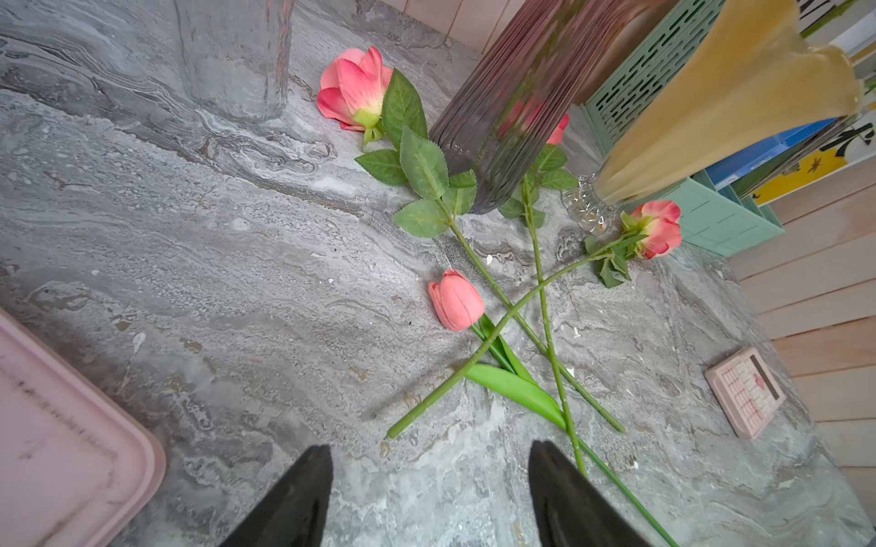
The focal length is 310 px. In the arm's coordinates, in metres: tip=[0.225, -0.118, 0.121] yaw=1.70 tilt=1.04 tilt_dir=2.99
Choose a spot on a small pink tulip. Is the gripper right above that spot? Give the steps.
Small pink tulip: pixel (457, 301)
Where the gripper would land: (350, 458)
Gap right in the picture ≈ 0.061 m
Gap up in the picture ≈ 0.095 m
Picture right, in the arm's axes = (cos(yaw), sin(yaw)) = (cos(1.70), sin(1.70)) = (-0.129, 0.992)
Picture up, in the arm's axes = (-sin(yaw), cos(yaw)) = (-0.992, -0.129)
Move = gap right × picture right + gap up × picture up = 0.061 × (-0.129, 0.992) + 0.095 × (-0.992, -0.129) = (-0.102, 0.048) m
Goal = tip + move = (0.225, -0.118) + (-0.102, 0.048) = (0.123, -0.070) m
Length of the move = √((-0.102)² + 0.048²) = 0.113 m
Lined up (within 0.02 m)? 0.113 ≥ 0.02, so no
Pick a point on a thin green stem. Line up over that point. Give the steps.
Thin green stem: pixel (463, 242)
Where the gripper would land: (350, 458)
Gap right in the picture ≈ 0.081 m
Gap up in the picture ≈ 0.162 m
Picture right, in the arm's axes = (cos(yaw), sin(yaw)) = (cos(1.70), sin(1.70)) = (-0.129, 0.992)
Picture up, in the arm's axes = (-sin(yaw), cos(yaw)) = (-0.992, -0.129)
Move = gap right × picture right + gap up × picture up = 0.081 × (-0.129, 0.992) + 0.162 × (-0.992, -0.129) = (-0.171, 0.059) m
Goal = tip + move = (0.225, -0.118) + (-0.171, 0.059) = (0.054, -0.059) m
Length of the move = √((-0.171)² + 0.059²) = 0.181 m
Lined up already (within 0.02 m)? 0.181 ≥ 0.02, so no
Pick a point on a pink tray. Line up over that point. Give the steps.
Pink tray: pixel (80, 458)
Where the gripper would land: (350, 458)
Gap right in the picture ≈ -0.112 m
Gap up in the picture ≈ -0.001 m
Picture right, in the arm's axes = (cos(yaw), sin(yaw)) = (cos(1.70), sin(1.70)) = (-0.129, 0.992)
Picture up, in the arm's axes = (-sin(yaw), cos(yaw)) = (-0.992, -0.129)
Move = gap right × picture right + gap up × picture up = -0.112 × (-0.129, 0.992) + (-0.001) × (-0.992, -0.129) = (0.015, -0.111) m
Goal = tip + move = (0.225, -0.118) + (0.015, -0.111) = (0.240, -0.229) m
Length of the move = √(0.015² + (-0.111)²) = 0.112 m
Lined up already (within 0.02 m)? 0.112 ≥ 0.02, so no
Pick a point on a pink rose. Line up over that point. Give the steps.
Pink rose: pixel (354, 82)
Where the gripper would land: (350, 458)
Gap right in the picture ≈ -0.038 m
Gap up in the picture ≈ 0.266 m
Picture right, in the arm's axes = (cos(yaw), sin(yaw)) = (cos(1.70), sin(1.70)) = (-0.129, 0.992)
Picture up, in the arm's axes = (-sin(yaw), cos(yaw)) = (-0.992, -0.129)
Move = gap right × picture right + gap up × picture up = -0.038 × (-0.129, 0.992) + 0.266 × (-0.992, -0.129) = (-0.259, -0.072) m
Goal = tip + move = (0.225, -0.118) + (-0.259, -0.072) = (-0.034, -0.190) m
Length of the move = √((-0.259)² + (-0.072)²) = 0.269 m
Lined up already (within 0.02 m)? 0.269 ≥ 0.02, so no
